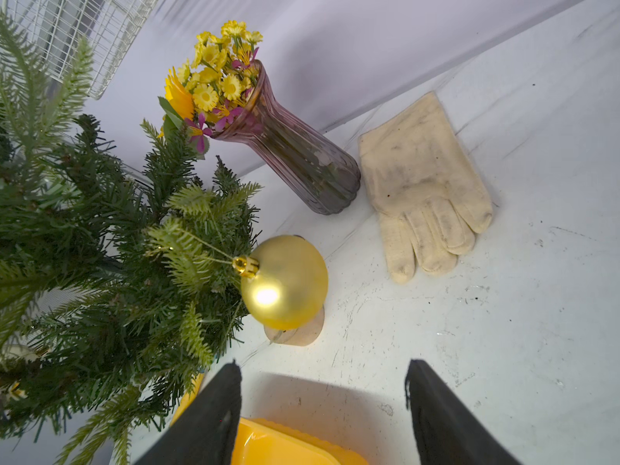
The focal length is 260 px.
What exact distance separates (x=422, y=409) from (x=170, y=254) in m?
0.171

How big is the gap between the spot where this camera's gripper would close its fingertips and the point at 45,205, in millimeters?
179

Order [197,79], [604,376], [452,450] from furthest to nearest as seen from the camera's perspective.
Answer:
[197,79] → [604,376] → [452,450]

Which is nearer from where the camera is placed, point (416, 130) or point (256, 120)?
point (256, 120)

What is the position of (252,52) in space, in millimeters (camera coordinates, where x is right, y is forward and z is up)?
(-60, 274, 177)

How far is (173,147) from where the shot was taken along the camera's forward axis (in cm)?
24.6

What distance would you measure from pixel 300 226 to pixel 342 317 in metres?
0.181

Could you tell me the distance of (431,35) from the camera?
37.8 centimetres

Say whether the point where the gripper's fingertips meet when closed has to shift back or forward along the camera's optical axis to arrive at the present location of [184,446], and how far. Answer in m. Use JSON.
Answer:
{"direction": "back", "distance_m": 0.032}

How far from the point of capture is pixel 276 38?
419 mm

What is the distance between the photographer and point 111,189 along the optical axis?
0.192 meters

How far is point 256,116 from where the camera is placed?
29.0cm

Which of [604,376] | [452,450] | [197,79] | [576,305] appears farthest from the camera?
[197,79]

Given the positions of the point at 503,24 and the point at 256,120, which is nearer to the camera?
the point at 256,120

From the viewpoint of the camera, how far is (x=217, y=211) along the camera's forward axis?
0.224m

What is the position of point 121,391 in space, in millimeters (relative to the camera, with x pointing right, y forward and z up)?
(-145, 209, -115)

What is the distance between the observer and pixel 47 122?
17.8cm

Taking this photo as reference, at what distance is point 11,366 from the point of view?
0.585ft

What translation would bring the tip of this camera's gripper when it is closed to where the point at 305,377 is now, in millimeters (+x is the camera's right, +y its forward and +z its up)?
(-10, 269, -137)

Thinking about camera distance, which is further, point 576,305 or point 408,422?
point 408,422

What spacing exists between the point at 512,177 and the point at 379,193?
0.513 ft

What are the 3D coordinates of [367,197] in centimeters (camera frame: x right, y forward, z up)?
(9.1, 40.0, 5.0)

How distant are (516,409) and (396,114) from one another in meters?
0.381

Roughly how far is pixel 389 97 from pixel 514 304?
368 millimetres

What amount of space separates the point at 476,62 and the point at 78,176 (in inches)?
18.40

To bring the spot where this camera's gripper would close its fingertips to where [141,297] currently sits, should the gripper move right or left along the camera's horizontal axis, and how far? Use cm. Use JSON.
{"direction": "left", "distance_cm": 12.4}

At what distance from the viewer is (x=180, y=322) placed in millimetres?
196
